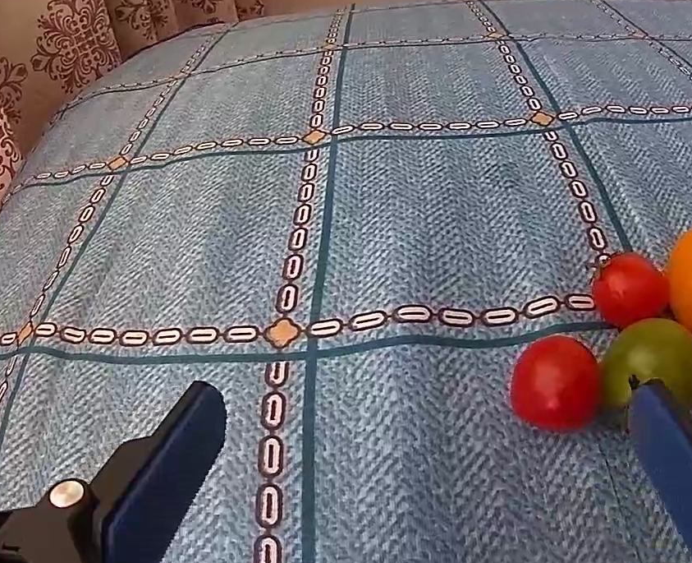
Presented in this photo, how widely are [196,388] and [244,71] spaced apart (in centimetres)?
30.3

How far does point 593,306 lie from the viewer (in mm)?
170

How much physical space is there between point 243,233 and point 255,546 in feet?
0.446

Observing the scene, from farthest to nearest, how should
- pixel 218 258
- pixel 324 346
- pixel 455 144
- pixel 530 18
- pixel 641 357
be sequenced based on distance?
1. pixel 530 18
2. pixel 455 144
3. pixel 218 258
4. pixel 324 346
5. pixel 641 357

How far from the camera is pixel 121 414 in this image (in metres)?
0.168

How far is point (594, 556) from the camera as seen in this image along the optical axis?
113mm

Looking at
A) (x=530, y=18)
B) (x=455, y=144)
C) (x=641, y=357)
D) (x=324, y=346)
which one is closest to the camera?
(x=641, y=357)

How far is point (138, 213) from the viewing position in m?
0.250

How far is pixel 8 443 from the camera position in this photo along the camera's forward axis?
0.160 m

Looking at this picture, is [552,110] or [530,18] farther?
[530,18]

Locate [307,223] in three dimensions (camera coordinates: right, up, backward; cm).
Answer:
(-1.7, 2.5, -22.2)

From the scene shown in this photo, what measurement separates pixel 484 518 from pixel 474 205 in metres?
0.137

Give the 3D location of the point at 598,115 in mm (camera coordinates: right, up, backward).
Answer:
(141, 93, -248)

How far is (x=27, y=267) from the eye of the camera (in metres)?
0.234

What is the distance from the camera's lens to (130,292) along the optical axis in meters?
0.209

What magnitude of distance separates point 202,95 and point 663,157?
0.297 meters

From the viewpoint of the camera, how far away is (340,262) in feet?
0.666

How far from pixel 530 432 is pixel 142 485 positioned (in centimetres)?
11.4

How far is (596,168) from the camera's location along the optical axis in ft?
0.727

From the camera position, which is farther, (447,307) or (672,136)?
(672,136)

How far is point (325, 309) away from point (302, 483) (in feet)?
0.220

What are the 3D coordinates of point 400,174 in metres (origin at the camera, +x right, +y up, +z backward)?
(0.025, 0.050, -0.235)

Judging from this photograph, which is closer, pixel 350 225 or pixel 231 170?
pixel 350 225
